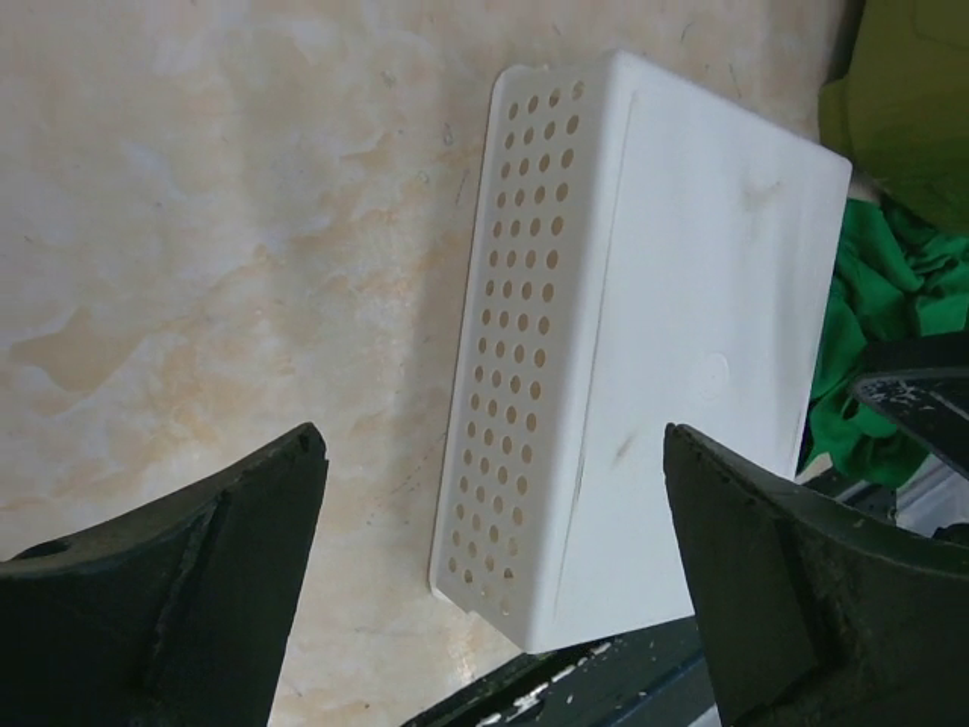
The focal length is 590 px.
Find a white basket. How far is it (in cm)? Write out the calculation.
Location: (657, 226)
Edge pixels: (604, 634), (678, 79)
Size in pixels = sqrt((678 - 604)**2 + (634 - 79)**2) = 560 px
Actual size ~ 25.8 cm
Depth = focal length * actual size / size in pixels = 590 * 25.8 / 560 = 27.2 cm
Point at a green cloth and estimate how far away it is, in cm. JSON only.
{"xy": [900, 287], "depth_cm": 49.9}
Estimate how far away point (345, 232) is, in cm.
27.5
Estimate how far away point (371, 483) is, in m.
0.302
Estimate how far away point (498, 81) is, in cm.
30.4
